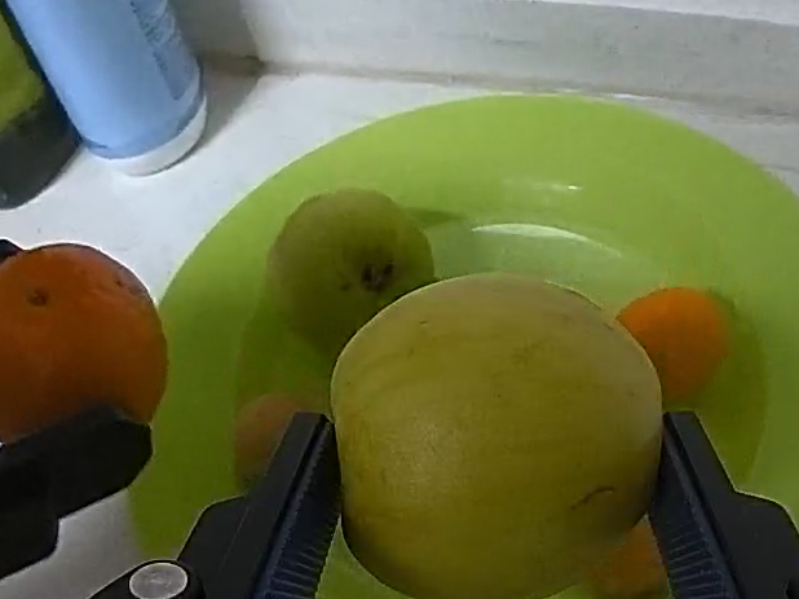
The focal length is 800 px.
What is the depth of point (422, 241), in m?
0.230
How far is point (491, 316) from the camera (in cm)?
10.7
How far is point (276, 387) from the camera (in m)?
0.236
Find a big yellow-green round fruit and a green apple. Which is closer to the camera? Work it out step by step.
Big yellow-green round fruit: pixel (498, 458), depth ≈ 9.6 cm
Green apple: pixel (344, 258), depth ≈ 21.7 cm
Comparison: 9.6 < 21.7
Closer: big yellow-green round fruit
